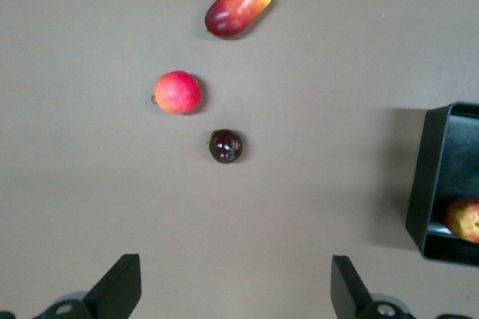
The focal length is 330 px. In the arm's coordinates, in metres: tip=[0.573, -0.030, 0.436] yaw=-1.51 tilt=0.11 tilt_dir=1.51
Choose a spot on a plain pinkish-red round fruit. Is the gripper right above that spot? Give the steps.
Plain pinkish-red round fruit: at (178, 91)
Spot straight below the gripper: (277, 165)
Gap right in the image ≈ -0.160 m
Gap up in the image ≈ 0.135 m
Image right, in the arm's axes = (cos(yaw), sin(yaw)) = (cos(-1.51), sin(-1.51)) = (0.061, -0.998)
Image up, in the arm's axes = (-sin(yaw), cos(yaw)) = (0.998, 0.061)
Move = gap right * image right + gap up * image up = -0.160 * (0.061, -0.998) + 0.135 * (0.998, 0.061) = (0.125, 0.168) m
Target = tip + move = (0.573, -0.030) + (0.125, 0.168) = (0.698, 0.138) m
Length of the move = sqrt(0.125^2 + 0.168^2) = 0.209 m
Lined up (within 0.02 m)? 0.209 >= 0.02, so no
